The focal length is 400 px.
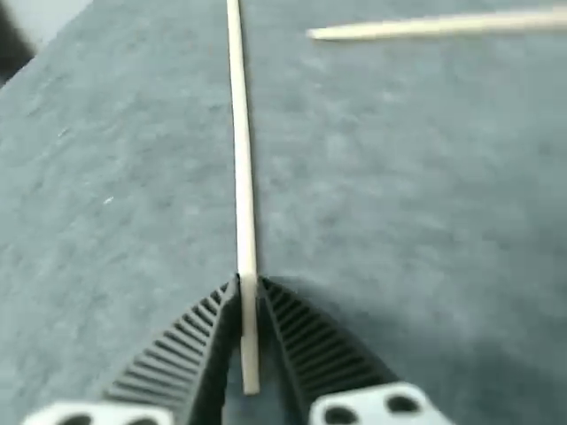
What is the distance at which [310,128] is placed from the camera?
15.0 cm

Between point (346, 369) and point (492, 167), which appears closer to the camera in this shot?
point (346, 369)

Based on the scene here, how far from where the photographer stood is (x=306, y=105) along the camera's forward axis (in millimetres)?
154

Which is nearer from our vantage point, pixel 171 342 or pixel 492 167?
pixel 171 342

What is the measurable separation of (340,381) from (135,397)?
0.04 meters

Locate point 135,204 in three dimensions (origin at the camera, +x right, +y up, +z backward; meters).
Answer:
(-0.055, 0.003, -0.152)

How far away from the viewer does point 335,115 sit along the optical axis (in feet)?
0.49

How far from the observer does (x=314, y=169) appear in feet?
0.47

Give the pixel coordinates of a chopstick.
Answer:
(239, 160)

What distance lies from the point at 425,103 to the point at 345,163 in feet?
0.12

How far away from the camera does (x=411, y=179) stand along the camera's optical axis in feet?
0.43

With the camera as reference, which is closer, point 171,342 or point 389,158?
point 171,342

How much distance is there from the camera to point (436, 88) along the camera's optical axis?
0.474 ft

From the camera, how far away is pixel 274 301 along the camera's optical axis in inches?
4.19

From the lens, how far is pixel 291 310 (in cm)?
10.6

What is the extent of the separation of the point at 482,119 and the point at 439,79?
2.3 centimetres

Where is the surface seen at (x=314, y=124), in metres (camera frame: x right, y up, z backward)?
(0.012, 0.034, -0.150)

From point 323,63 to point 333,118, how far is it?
2.8 centimetres
